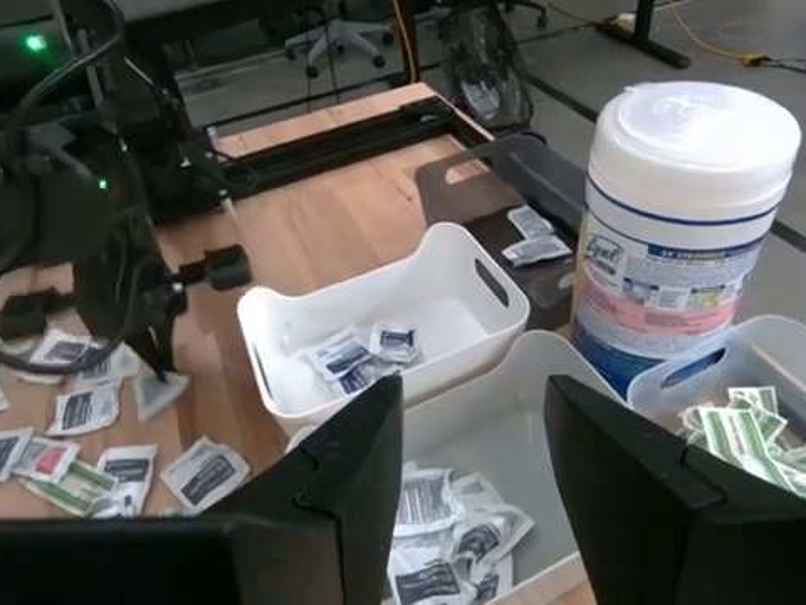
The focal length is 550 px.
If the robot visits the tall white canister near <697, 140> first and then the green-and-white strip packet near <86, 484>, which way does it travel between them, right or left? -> Left.
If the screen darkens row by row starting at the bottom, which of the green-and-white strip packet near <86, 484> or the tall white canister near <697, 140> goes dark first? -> The green-and-white strip packet.
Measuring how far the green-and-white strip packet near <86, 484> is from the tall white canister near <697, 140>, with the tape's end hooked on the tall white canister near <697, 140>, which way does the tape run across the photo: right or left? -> Left.
